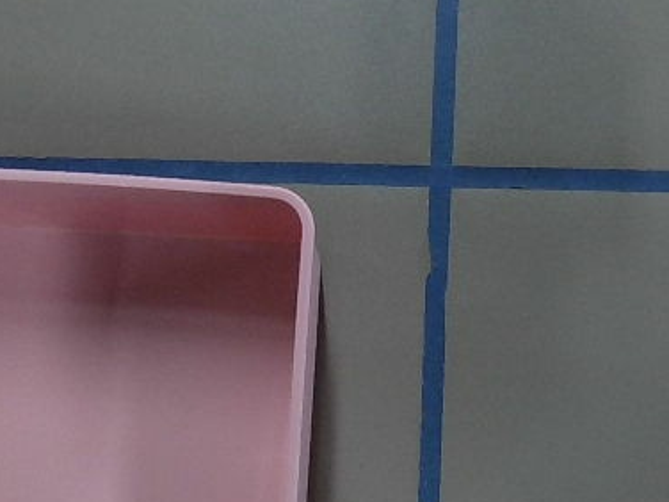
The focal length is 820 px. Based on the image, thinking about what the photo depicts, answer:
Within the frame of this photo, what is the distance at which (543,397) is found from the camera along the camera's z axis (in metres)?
0.374

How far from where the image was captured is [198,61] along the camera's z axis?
0.400 m

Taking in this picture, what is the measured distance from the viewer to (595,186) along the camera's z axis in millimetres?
379

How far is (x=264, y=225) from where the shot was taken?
348 mm

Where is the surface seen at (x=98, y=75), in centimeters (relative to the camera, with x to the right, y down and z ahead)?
(-11.3, -8.4, 40.4)

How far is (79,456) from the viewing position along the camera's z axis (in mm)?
389

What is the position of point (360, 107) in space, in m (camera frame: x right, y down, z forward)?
(0.012, -0.067, 0.392)

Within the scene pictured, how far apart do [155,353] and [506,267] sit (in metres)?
0.169

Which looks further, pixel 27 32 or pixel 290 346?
pixel 27 32

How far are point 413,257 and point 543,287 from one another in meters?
0.062

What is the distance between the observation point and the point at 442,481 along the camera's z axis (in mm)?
376

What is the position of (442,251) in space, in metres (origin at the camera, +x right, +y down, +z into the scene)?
(0.050, 0.000, 0.383)

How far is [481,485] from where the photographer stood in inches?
14.72

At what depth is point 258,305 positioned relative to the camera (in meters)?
0.387

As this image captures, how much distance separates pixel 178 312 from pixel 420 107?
0.489ft

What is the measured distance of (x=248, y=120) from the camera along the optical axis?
0.396 m

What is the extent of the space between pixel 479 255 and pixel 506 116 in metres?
0.066

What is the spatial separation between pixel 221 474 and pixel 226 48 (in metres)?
0.201

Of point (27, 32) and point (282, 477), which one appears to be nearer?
point (282, 477)
